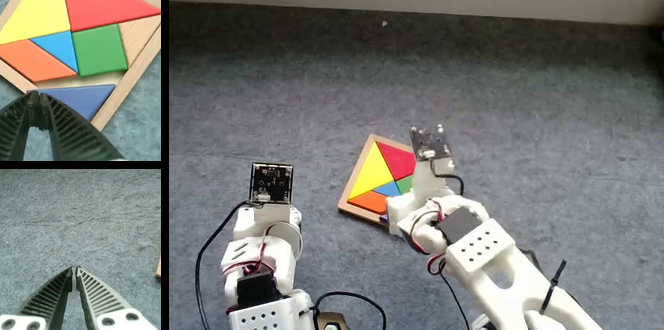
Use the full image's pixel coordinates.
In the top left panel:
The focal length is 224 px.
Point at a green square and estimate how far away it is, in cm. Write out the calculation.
Location: (98, 49)
Opposite edges: (76, 55), (123, 46)
Apparent span = sqrt((123 - 76)**2 + (55 - 46)**2) = 48 px
Actual span ~ 3.5 cm
Distance = focal length * actual span / apparent span = 224 * 3.5 / 48 = 16.3 cm
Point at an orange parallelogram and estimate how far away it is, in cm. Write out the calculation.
Location: (31, 59)
Opposite edges: (23, 75), (41, 48)
Apparent span = sqrt((41 - 23)**2 + (75 - 48)**2) = 32 px
Actual span ~ 2.5 cm
Distance = focal length * actual span / apparent span = 224 * 2.5 / 32 = 17.5 cm
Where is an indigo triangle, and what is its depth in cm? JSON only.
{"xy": [83, 97], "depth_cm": 16.7}
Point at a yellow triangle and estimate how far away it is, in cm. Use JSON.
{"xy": [36, 10], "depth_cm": 18.2}
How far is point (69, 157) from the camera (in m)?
0.08
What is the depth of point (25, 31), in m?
0.18
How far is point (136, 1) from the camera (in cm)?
16.7
